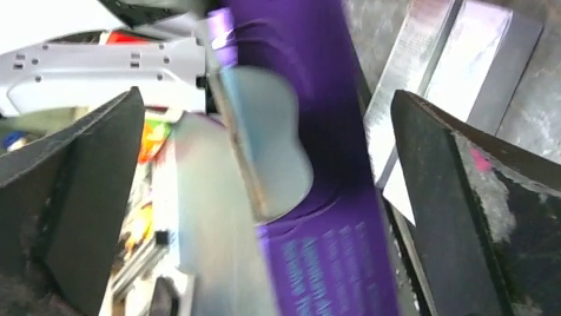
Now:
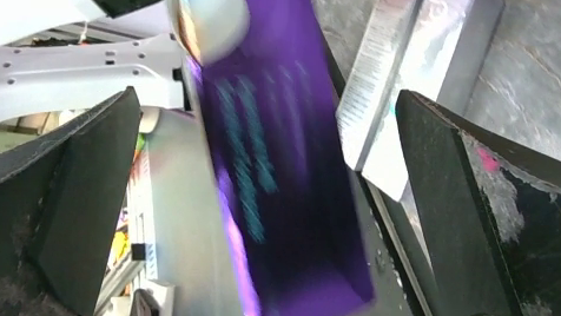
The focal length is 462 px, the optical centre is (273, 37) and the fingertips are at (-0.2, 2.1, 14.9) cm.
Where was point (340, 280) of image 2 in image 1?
out of view
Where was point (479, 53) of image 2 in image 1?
[512, 79]
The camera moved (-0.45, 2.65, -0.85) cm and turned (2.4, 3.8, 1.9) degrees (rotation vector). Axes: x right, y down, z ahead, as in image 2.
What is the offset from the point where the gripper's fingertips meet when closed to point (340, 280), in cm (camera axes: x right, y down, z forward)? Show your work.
Same point in image 1: out of view, so can't triangulate
Depth ≈ 13.2 cm
Right of the camera = (x - centre x) · depth / focal length = (340 - 273) · 13.2 / 462 = 1.9 cm
Down from the camera = (y - centre y) · depth / focal length = (280 - 37) · 13.2 / 462 = 6.9 cm
From the fingertips = (right, down, depth) - fingertips = (1.9, 6.9, 13.2) - (-0.2, 2.1, 14.9) = (2.1, 4.8, -1.7) cm
Would the fingertips close on that exact spot? no
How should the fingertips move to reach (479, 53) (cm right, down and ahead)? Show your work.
Same point in image 1: (512, 79)
Lens distortion: small
With the camera's turn undone = (512, 79) rotated by (-2.4, -3.8, -1.9) degrees = (477, 90)
Shift in y = 90 - 53 = 37 px
Pixels from centre = 90 - 37 = 53 px
Depth = (focal length · move down - pixels from centre · move ahead) / shift = (462 · 2.65 - 53 · (-0.85)) / 37 = (1224.3 - (-45.05)) / 37 = 1269.35 / 37 = 34.3 cm
Right of the camera = (x - centre x) · depth / focal length = (479 - 273) · 34.3 / 462 = 15.3 cm
Down from the camera = (y - centre y) · depth / focal length = (53 - 37) · 34.3 / 462 = 1.2 cm
From the fingertips = (right, down, depth) - fingertips = (15.3, 1.2, 34.3) - (-0.2, 2.1, 14.9) = (15.5, -0.9, 19.4) cm
Would the fingertips close on that exact spot? no
